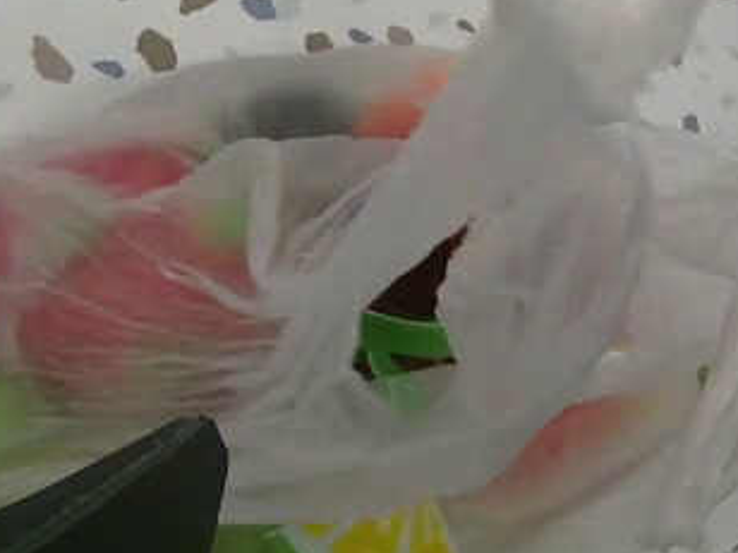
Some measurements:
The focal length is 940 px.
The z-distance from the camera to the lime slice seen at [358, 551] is 12 in.
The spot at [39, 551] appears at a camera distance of 4 in.
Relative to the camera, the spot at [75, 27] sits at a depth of 16 in.
